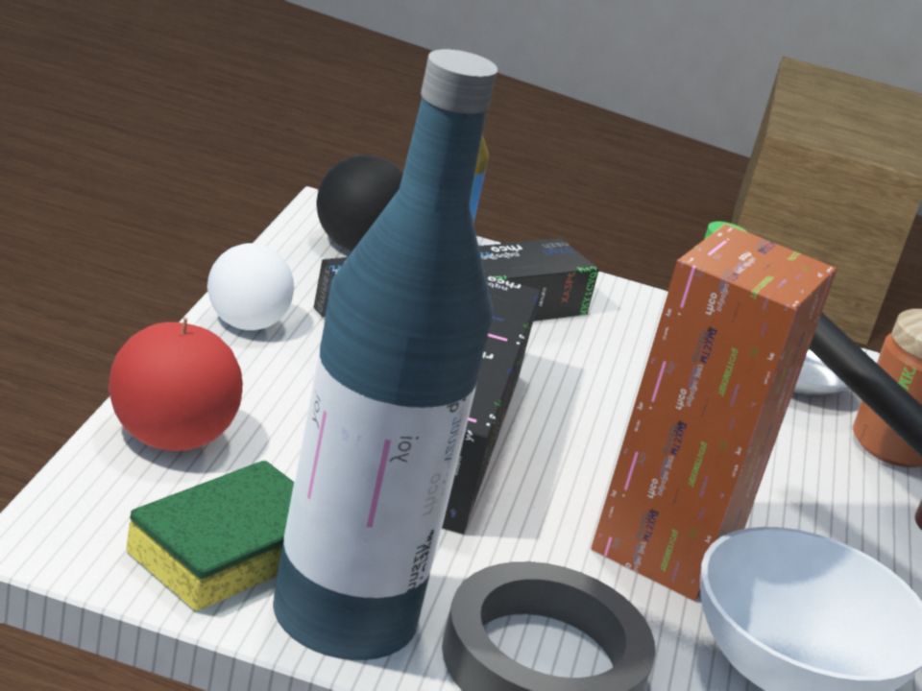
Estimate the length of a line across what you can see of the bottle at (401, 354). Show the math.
Real size ≈ 7.4 cm
Endpoints: (321, 339), (478, 370)
Size in the image = √((478 - 321)² + (370 - 339)²) = 160 px
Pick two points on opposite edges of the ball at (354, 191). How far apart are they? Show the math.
Real size ≈ 6.7 cm
Endpoints: (325, 231), (380, 157)
Size in the image = √((380 - 325)² + (231 - 157)²) = 92 px
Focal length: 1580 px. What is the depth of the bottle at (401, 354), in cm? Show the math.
Distance = focal length · real size / size in the image = 1580 · 7.4 / 160 = 73.1 cm
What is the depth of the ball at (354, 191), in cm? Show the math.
Distance = focal length · real size / size in the image = 1580 · 6.7 / 92 = 115.1 cm
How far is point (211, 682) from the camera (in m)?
0.78
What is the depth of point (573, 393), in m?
1.07
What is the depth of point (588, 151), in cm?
381.5
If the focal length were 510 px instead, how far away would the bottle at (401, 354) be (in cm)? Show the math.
Distance = focal length · real size / size in the image = 510 · 7.4 / 160 = 23.6 cm
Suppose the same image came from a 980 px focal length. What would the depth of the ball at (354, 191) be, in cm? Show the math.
Distance = focal length · real size / size in the image = 980 · 6.7 / 92 = 71.4 cm
